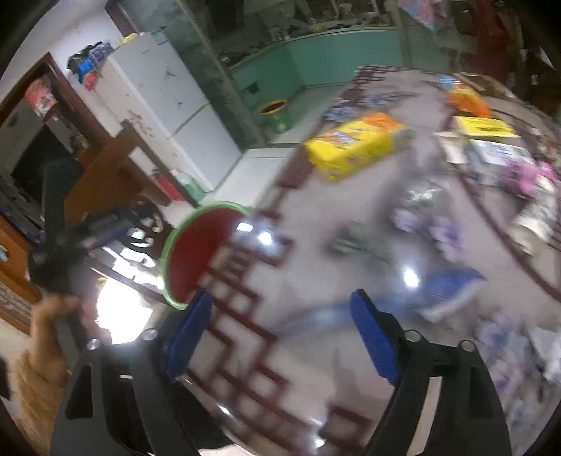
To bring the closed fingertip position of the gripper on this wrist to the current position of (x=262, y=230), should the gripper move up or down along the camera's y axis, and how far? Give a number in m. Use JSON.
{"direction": "up", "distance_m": 0.044}

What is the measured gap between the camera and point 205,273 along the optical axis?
0.266 meters

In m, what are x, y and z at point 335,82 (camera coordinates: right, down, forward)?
(0.668, -1.910, 2.115)

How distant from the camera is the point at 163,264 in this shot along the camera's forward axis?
426mm

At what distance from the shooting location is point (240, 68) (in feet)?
4.884

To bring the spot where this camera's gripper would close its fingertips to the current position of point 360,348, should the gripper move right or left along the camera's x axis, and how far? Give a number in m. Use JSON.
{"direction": "right", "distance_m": 0.066}

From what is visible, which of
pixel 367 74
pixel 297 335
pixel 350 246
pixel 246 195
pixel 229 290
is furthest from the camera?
pixel 246 195

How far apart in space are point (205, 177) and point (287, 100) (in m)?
1.452

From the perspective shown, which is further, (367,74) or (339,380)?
(367,74)

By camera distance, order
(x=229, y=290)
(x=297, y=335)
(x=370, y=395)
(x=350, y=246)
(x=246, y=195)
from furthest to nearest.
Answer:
(x=246, y=195)
(x=229, y=290)
(x=350, y=246)
(x=297, y=335)
(x=370, y=395)

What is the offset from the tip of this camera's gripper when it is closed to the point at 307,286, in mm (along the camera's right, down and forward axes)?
(25, 13, 77)

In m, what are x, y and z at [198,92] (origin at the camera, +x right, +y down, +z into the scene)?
(-0.637, -1.103, 1.299)

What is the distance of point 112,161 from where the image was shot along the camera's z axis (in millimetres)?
454

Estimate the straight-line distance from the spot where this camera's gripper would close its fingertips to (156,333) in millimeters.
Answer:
78

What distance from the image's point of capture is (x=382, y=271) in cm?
18.5

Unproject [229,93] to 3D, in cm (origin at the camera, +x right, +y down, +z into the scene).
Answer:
(-41.2, -113.6, 141.3)

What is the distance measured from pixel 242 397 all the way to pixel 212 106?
1900 mm

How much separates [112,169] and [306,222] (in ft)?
1.925

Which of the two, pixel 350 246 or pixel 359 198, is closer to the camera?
pixel 350 246

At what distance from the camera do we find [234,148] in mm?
1782

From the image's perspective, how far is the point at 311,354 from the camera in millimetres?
169

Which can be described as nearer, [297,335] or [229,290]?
[297,335]

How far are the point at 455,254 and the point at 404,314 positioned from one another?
83 millimetres

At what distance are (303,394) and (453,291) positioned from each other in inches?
6.43

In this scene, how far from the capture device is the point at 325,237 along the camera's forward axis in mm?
229

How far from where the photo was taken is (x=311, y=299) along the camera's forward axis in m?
0.198

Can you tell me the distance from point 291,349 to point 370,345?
114 millimetres
